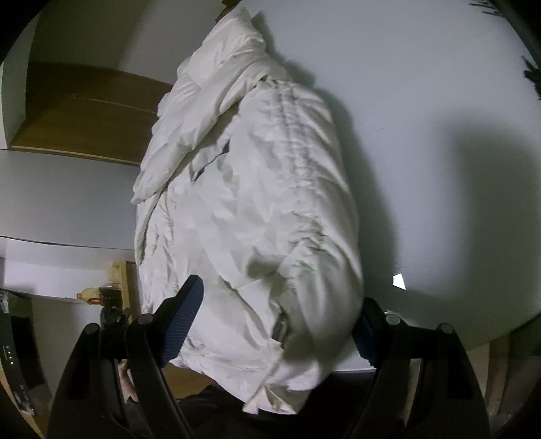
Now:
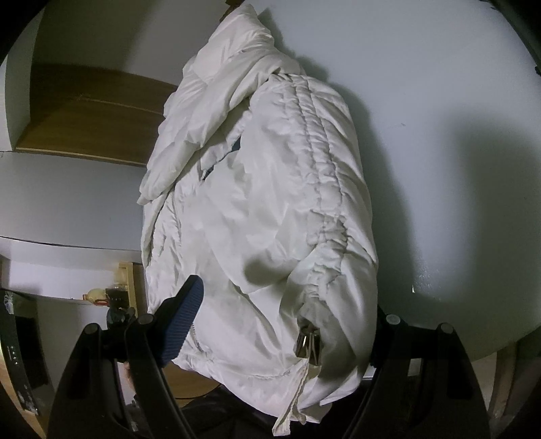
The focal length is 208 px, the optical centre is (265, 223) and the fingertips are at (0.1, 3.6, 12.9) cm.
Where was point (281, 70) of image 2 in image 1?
[269, 76]
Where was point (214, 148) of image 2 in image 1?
[205, 149]
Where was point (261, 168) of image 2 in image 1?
[248, 171]
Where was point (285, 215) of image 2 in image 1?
[271, 215]
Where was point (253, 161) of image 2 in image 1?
[241, 164]
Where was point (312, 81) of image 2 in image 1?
[297, 87]
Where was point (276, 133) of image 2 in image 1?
[261, 139]
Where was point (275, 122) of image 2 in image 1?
[260, 129]
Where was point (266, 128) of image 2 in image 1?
[252, 134]
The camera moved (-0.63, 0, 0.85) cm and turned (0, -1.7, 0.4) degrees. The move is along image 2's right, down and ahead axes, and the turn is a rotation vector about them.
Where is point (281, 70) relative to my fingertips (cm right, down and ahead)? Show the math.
Same point in image 1: (269, 76)
Lens distortion: too large to triangulate
Depth ≈ 12.7 cm
Right of the camera ≈ 1.3 cm
Down from the camera ≈ -11.7 cm
Offset = (right, down, depth) − fingertips = (1.3, -11.7, 12.7) − (0.1, 3.6, 12.9) = (1.2, -15.3, -0.2) cm
Would closing now pinch that exact spot? no
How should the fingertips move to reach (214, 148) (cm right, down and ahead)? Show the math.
Same point in image 1: (205, 149)
Lens distortion: small
Without the rotation = (205, 149) rotated by (0, 1.7, -0.4) degrees = (211, 150)
Parallax in x = 211 − 214 = -3 px, too small to triangulate
Depth ≈ 22.1 cm
Right of the camera ≈ -5.8 cm
Down from the camera ≈ -8.6 cm
Offset = (right, down, depth) − fingertips = (-5.8, -8.6, 22.1) − (0.1, 3.6, 12.9) = (-5.9, -12.2, 9.2) cm
Would closing now pinch that exact spot? no
